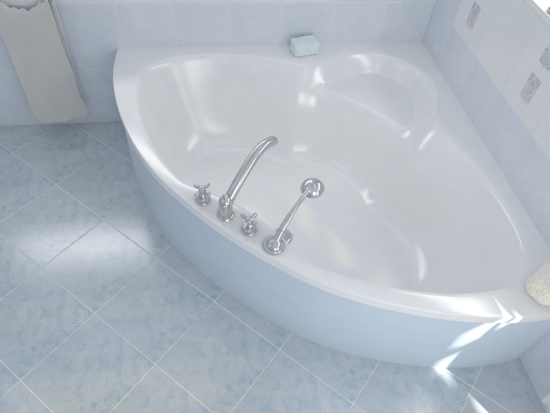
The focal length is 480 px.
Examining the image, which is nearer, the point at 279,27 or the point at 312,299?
the point at 312,299

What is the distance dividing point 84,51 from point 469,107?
1.80 meters

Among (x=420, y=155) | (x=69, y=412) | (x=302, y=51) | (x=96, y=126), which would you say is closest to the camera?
(x=69, y=412)

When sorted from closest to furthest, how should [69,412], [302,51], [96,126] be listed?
[69,412], [302,51], [96,126]

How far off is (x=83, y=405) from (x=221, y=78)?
1548 millimetres

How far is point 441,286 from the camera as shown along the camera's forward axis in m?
1.96

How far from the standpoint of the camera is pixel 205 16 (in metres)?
2.21

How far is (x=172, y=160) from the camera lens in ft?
7.46

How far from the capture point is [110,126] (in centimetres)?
257

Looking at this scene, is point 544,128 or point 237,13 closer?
point 544,128

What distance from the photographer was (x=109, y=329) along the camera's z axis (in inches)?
72.7

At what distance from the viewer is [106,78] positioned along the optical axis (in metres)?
2.39

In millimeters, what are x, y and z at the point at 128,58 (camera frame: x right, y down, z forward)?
(-685, -688, 2221)

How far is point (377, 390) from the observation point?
1773 mm

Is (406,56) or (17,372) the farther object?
(406,56)

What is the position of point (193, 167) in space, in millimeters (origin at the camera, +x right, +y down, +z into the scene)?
(-410, -195, 2387)

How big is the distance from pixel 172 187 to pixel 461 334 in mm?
1135

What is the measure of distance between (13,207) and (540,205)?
2203mm

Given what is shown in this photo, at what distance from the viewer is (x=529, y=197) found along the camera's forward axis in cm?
177

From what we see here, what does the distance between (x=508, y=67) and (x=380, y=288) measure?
3.35ft

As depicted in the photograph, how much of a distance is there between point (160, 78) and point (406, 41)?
128 cm

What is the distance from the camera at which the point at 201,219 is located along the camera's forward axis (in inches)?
67.0

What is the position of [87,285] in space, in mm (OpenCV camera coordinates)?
(-770, 326, 1960)
